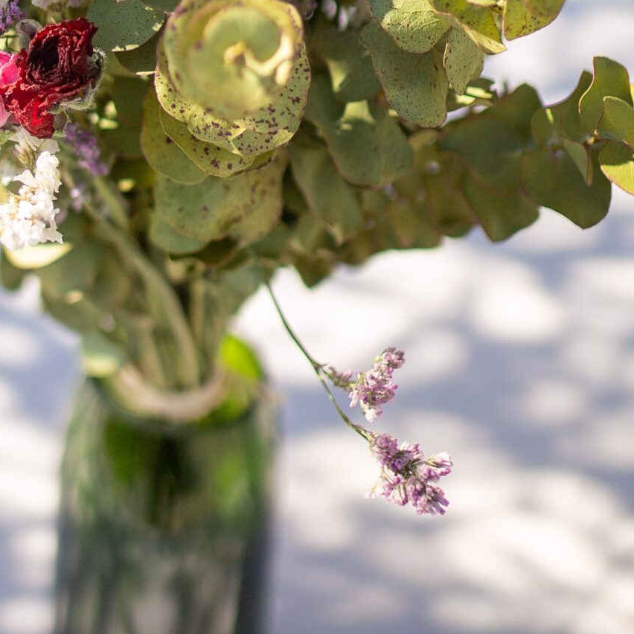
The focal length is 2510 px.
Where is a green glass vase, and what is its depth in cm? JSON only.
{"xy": [164, 568], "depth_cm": 85.7}
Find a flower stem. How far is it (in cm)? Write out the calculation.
Pixel: (315, 364)
Edge pixels: (265, 284), (362, 439)
Span in pixels = √((362 − 265)² + (439 − 284)²) = 183 px
True span ≈ 4.9 cm
Depth = focal length × true span / span in pixels = 2510 × 4.9 / 183 = 67.2 cm
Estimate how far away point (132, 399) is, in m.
0.847
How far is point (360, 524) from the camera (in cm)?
100.4
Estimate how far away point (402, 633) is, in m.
0.948
